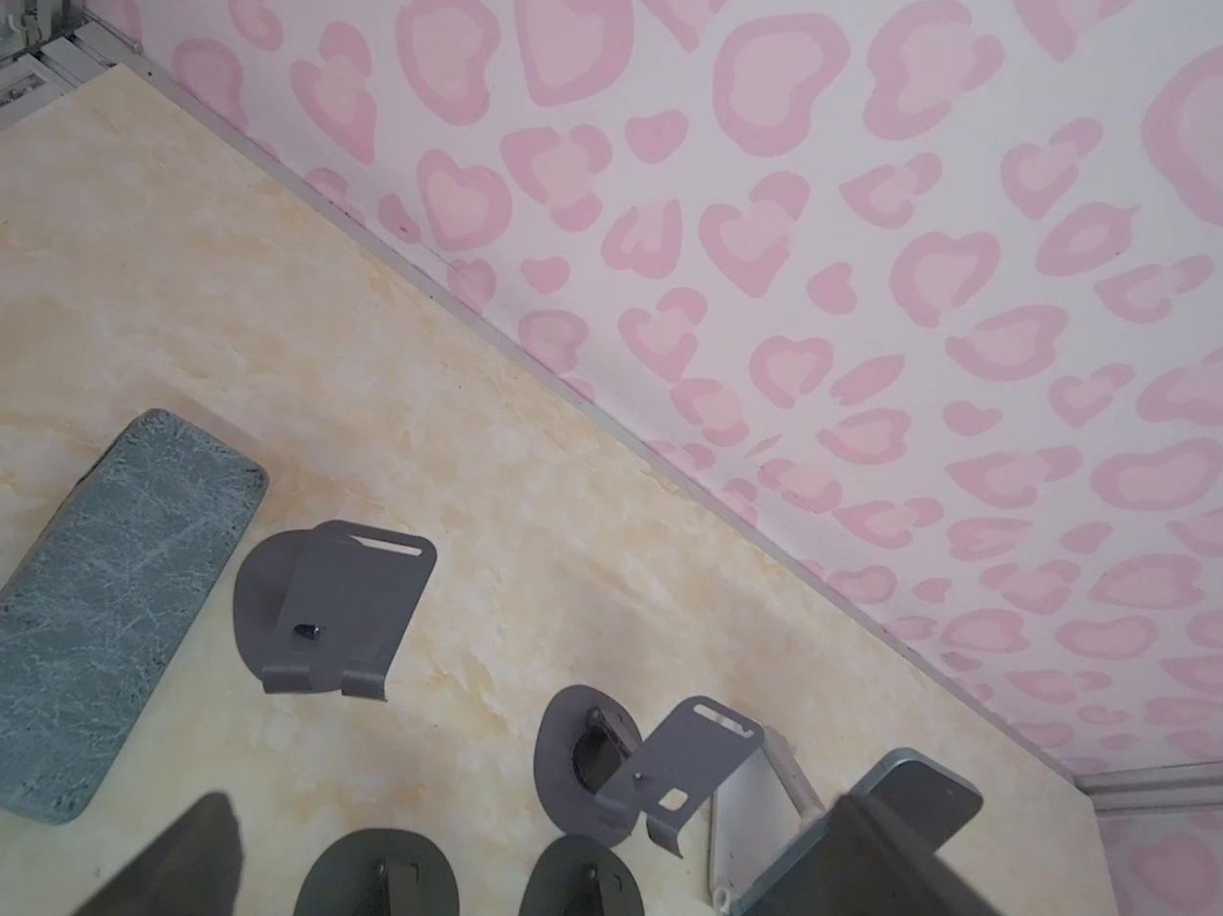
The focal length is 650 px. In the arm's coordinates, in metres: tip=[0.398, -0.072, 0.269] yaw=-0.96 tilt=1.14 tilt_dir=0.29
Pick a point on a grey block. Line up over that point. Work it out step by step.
Grey block: at (14, 737)
Spot straight below the gripper: (197, 880)
Gap right in the picture ≈ -0.079 m
Gap up in the picture ≈ 0.042 m
Picture right, in the arm's axes = (cos(yaw), sin(yaw)) = (cos(-0.96), sin(-0.96)) = (0.574, -0.819)
Picture up, in the arm's axes = (-sin(yaw), cos(yaw)) = (0.819, 0.574)
Move = gap right × picture right + gap up × picture up = -0.079 × (0.574, -0.819) + 0.042 × (0.819, 0.574) = (-0.011, 0.089) m
New position = tip + move = (0.398, -0.072) + (-0.011, 0.089) = (0.387, 0.017) m
Distance to move = √((-0.011)² + 0.089²) = 0.090 m
Lined up before the move (within 0.02 m)? 0.090 ≥ 0.02, so no
